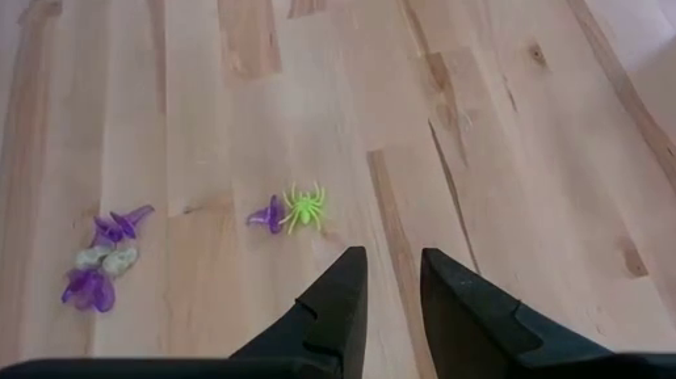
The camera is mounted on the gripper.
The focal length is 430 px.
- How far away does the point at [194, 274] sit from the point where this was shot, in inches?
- 10.0 in
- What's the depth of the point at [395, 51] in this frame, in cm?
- 29.8 cm
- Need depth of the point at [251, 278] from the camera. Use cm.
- 24.8 cm
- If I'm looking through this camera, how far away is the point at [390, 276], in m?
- 0.236 m
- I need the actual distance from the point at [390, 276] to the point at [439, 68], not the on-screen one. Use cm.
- 14.5 cm
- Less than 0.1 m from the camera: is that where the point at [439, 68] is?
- No
